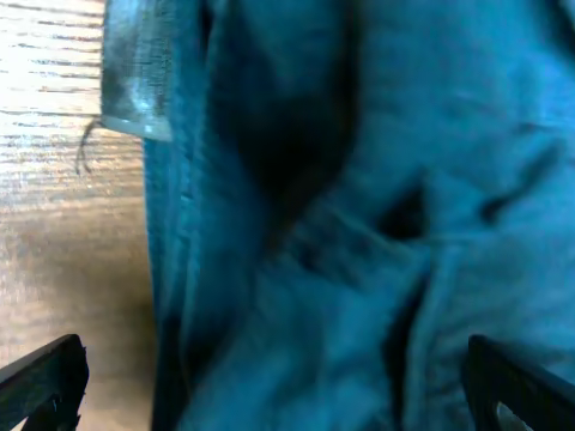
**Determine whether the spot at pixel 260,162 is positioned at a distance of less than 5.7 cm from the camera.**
No.

